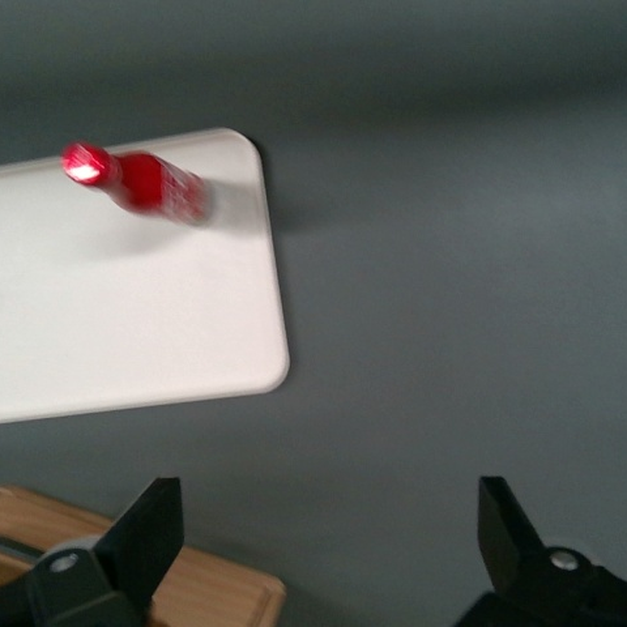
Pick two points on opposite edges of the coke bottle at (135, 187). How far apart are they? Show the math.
Real size ≈ 4.9 cm
Endpoints: (130, 212), (144, 152)
Apparent size = √((144 − 130)² + (212 − 152)²) = 62 px
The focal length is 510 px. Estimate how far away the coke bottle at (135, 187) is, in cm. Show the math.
Depth = focal length × real size / apparent size = 510 × 4.9 / 62 = 40.3 cm
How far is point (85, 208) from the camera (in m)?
0.527
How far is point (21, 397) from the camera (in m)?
0.545
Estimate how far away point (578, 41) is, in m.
0.486
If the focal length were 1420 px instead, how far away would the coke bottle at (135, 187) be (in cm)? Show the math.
Depth = focal length × real size / apparent size = 1420 × 4.9 / 62 = 112.2 cm
